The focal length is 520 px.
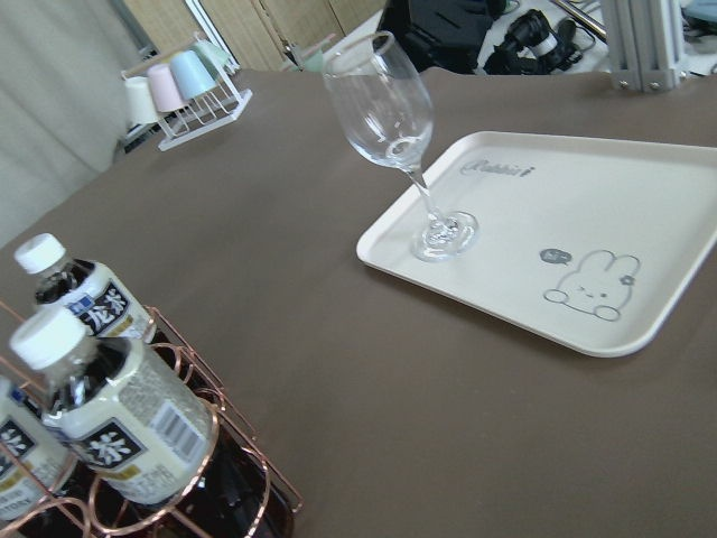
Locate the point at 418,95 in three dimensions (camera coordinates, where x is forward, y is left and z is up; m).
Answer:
(0.412, -0.046, 0.136)

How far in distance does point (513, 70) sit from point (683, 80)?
31.6cm

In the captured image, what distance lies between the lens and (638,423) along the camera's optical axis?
1.019ft

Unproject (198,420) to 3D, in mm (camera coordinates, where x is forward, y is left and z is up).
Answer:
(290, 90, -86)

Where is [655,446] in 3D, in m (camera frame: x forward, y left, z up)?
(0.297, -0.170, -0.103)

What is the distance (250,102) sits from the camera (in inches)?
47.00

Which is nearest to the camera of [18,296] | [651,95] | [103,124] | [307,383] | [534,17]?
[307,383]

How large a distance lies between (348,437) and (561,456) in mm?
157

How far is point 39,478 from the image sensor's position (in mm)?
318

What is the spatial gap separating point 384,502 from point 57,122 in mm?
1880

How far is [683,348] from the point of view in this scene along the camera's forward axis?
0.330m

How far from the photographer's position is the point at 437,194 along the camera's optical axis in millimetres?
578

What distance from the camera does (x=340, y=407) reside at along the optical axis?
16.76 inches

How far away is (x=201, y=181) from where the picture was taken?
973 millimetres

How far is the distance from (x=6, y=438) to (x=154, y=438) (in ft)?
0.371

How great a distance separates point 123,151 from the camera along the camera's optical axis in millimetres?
1902

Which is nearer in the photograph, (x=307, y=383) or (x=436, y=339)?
(x=436, y=339)

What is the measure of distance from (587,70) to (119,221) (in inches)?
34.85

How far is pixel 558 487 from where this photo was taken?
0.306 metres

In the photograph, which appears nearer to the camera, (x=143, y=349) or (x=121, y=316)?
(x=143, y=349)

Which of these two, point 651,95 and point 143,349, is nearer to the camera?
point 143,349

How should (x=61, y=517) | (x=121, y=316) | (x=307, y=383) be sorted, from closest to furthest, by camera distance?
1. (x=61, y=517)
2. (x=121, y=316)
3. (x=307, y=383)

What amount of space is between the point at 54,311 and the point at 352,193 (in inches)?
17.83
